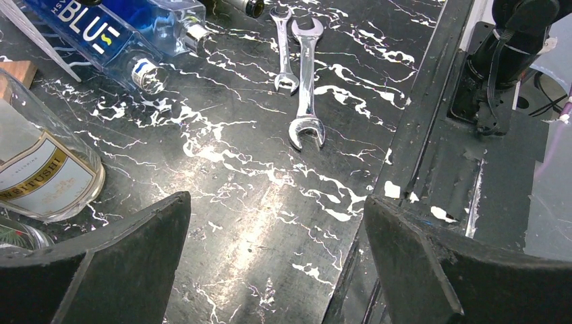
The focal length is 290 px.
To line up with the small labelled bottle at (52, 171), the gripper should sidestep left.
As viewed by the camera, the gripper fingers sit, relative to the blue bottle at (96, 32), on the right.
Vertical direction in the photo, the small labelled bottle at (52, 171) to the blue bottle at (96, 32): up.
